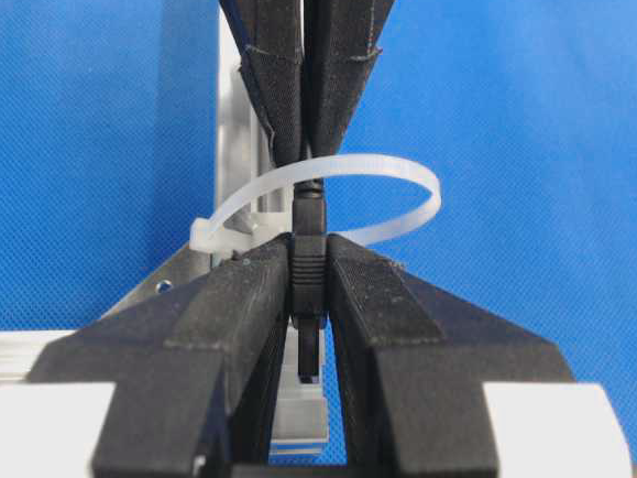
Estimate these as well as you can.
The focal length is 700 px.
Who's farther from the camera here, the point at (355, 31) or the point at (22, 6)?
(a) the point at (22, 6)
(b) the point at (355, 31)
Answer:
(a) the point at (22, 6)
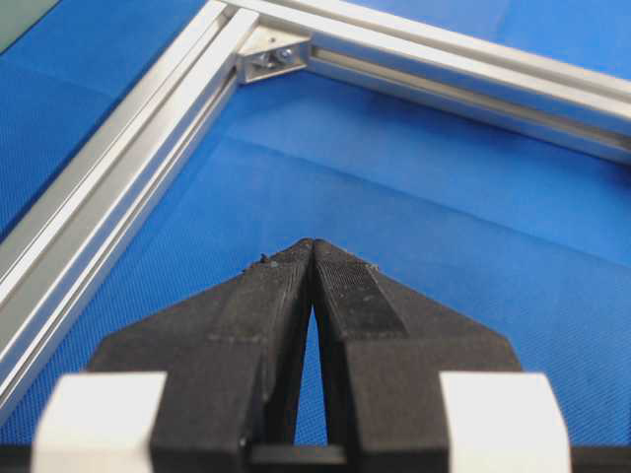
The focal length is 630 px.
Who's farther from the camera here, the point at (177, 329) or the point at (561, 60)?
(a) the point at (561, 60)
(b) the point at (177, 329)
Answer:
(a) the point at (561, 60)
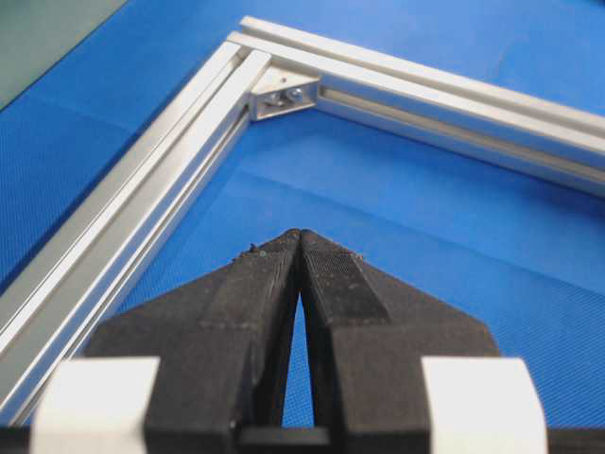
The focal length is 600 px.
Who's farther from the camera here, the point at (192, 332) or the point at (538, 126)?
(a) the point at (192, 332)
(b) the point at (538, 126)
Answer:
(b) the point at (538, 126)
